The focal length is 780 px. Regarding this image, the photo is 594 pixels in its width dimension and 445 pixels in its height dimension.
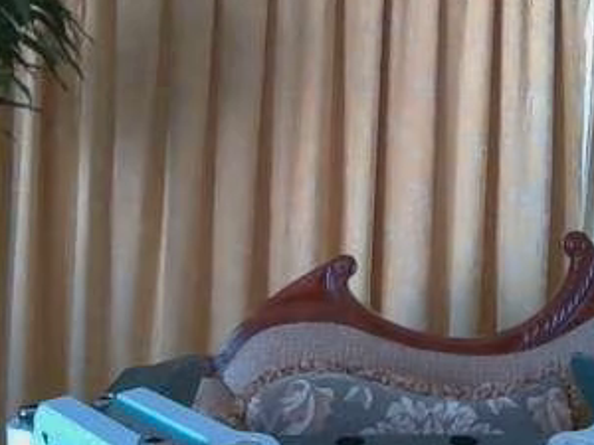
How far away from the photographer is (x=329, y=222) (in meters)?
2.439

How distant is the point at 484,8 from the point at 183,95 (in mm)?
976

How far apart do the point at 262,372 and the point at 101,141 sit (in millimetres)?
1073

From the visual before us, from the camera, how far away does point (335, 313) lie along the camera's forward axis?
188.1cm

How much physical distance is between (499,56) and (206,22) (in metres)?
0.921

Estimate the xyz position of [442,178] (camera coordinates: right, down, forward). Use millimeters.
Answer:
(450, -136, 2383)

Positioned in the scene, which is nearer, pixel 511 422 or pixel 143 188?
pixel 511 422

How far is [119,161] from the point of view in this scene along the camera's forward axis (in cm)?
249.4

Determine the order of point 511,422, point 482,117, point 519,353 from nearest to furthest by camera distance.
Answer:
point 511,422 → point 519,353 → point 482,117

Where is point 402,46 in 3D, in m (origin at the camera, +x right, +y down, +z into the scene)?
(0.330, -0.548, 2.386)

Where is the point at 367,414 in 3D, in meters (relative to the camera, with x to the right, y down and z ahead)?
(0.145, 0.390, 1.602)

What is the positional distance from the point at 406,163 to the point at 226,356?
0.878 m

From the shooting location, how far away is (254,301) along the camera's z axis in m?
2.477

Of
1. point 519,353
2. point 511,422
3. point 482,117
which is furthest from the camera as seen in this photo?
point 482,117

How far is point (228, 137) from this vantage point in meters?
2.466

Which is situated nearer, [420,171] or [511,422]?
[511,422]

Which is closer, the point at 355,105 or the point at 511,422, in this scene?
the point at 511,422

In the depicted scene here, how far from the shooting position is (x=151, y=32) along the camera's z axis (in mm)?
2469

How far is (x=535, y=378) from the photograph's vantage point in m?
1.666

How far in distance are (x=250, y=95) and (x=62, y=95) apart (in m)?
0.597

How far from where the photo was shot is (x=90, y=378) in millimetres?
2479

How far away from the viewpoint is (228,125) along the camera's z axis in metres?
2.464

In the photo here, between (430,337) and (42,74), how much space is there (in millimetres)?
1490
